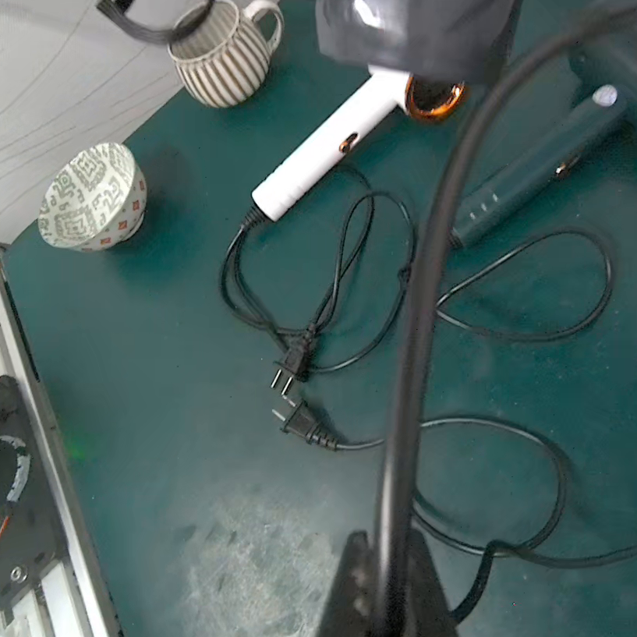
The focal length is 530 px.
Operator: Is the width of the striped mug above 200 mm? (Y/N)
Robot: N
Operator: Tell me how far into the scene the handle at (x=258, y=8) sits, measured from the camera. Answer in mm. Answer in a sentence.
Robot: I'd estimate 583 mm.
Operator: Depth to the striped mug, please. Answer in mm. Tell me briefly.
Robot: Estimated at 567 mm.
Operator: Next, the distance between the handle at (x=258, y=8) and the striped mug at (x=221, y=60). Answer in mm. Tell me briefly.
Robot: Somewhere around 71 mm.
